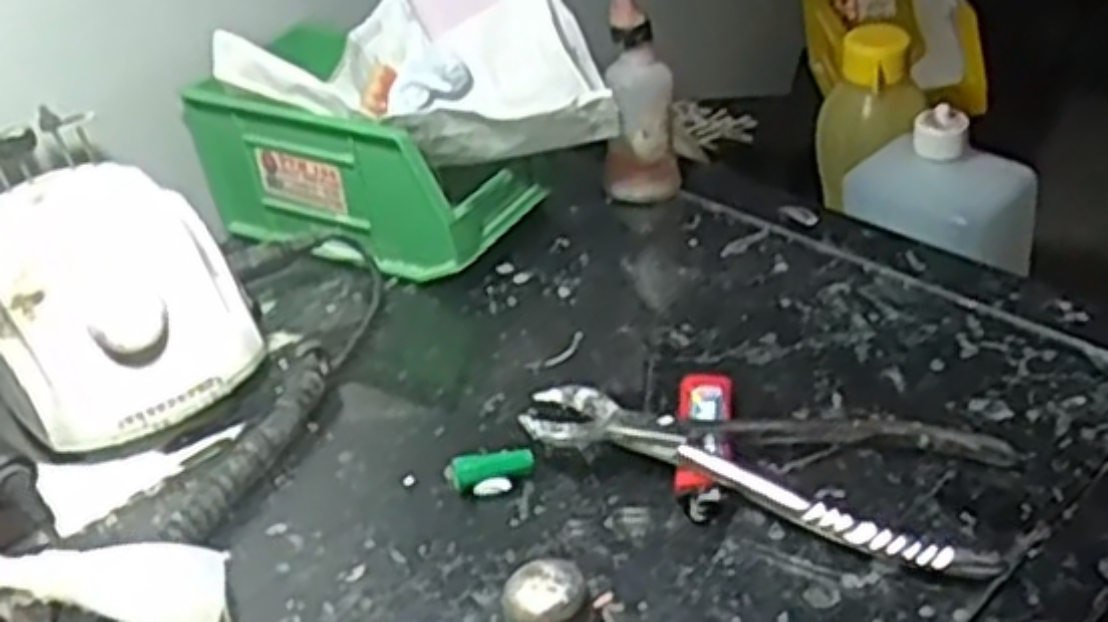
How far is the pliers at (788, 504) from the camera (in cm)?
51.4
